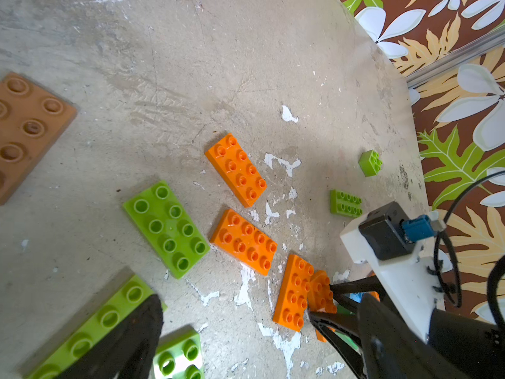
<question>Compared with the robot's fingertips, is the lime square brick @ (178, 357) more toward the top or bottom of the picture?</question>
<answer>The lime square brick @ (178, 357) is closer to the bottom edge than the robot's fingertips.</answer>
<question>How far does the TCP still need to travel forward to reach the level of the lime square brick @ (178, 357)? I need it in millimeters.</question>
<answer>18 mm or so.</answer>
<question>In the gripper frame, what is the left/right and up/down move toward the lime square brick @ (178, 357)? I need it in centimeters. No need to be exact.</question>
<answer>Shift 6 cm left and 8 cm down.</answer>
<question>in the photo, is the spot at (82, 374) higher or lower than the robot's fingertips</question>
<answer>The spot at (82, 374) is lower in the photo.</answer>
